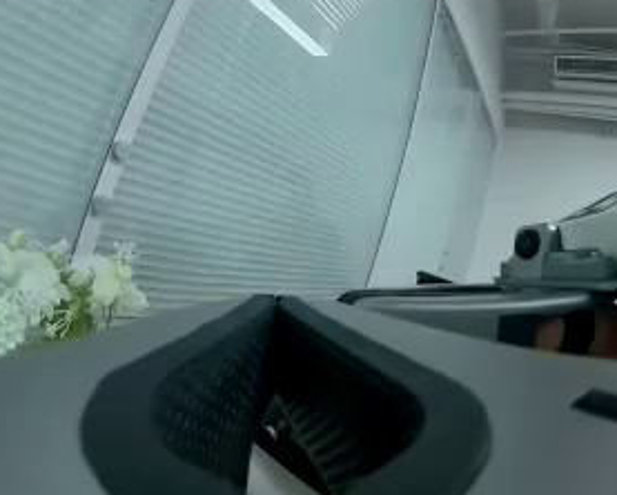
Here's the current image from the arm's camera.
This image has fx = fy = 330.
I'd like the distance from the camera to the flowers at (16, 286). No need to be exact. -> The depth at the flowers at (16, 286) is 22 centimeters.
Work out how far the point at (228, 270) is from the camera's viewpoint. No need to be exact. -> The point at (228, 270) has a depth from the camera of 77 centimeters.
does the camera sit more than 100 centimeters from the point at (513, 36)
Yes or no? -> Yes
